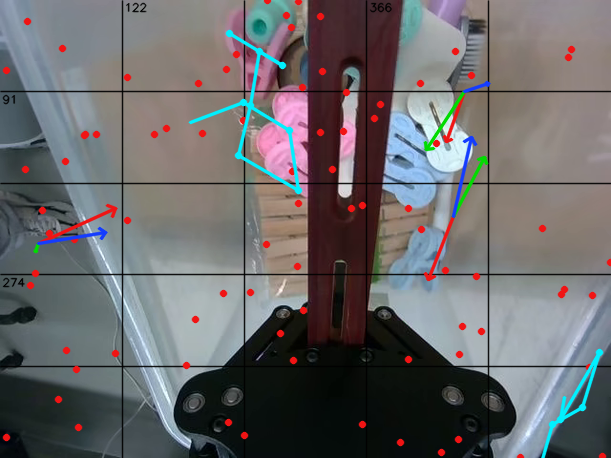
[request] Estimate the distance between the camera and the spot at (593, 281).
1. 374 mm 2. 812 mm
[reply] 1. 374 mm
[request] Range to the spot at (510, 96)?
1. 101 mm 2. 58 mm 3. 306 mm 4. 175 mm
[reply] 3. 306 mm
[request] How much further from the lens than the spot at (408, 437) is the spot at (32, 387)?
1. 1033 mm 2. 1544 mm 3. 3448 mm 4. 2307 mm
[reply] 2. 1544 mm
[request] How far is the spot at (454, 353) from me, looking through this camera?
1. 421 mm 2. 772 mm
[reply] 1. 421 mm
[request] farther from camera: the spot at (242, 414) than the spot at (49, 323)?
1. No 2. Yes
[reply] 1. No
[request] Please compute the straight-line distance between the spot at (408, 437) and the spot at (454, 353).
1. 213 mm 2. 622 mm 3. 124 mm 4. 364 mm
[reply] 4. 364 mm
